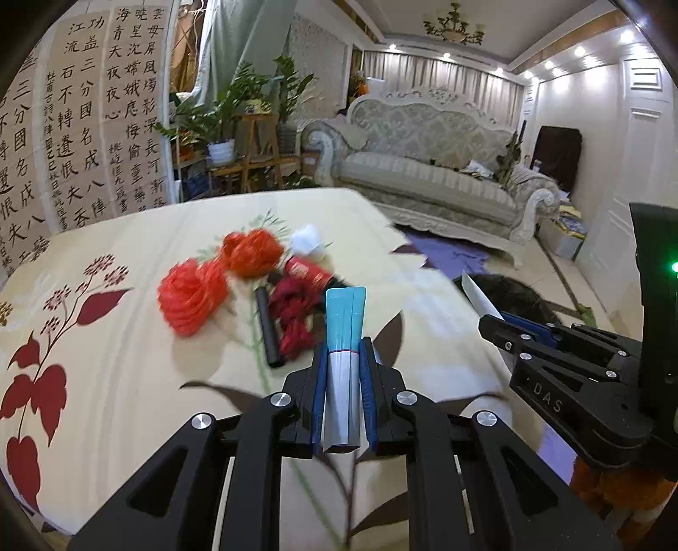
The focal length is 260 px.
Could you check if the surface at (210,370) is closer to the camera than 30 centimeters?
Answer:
yes
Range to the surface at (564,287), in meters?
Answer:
around 1.503 meters
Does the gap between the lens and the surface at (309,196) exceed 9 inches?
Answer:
yes
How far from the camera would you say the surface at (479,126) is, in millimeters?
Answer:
around 1715 millimeters
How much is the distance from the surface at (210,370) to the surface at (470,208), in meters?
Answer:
around 1.710 meters
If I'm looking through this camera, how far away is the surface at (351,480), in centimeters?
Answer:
around 11.8 centimeters
